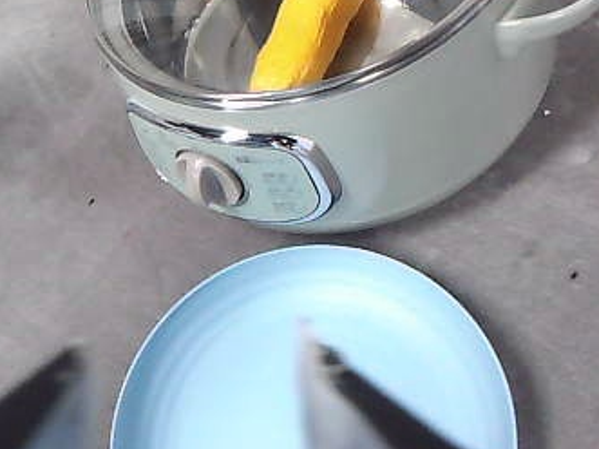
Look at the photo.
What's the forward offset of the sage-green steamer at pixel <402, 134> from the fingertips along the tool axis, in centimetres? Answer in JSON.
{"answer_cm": 25.4}
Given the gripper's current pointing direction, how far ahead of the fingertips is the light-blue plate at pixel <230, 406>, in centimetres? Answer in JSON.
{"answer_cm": 25.3}
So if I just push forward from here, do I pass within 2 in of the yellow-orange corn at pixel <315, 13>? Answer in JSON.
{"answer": false}
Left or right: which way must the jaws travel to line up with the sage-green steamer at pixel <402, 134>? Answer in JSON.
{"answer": "right"}
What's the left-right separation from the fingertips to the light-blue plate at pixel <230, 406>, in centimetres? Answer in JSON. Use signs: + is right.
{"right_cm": 1.7}
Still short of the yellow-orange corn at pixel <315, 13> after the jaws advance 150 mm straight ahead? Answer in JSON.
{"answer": true}
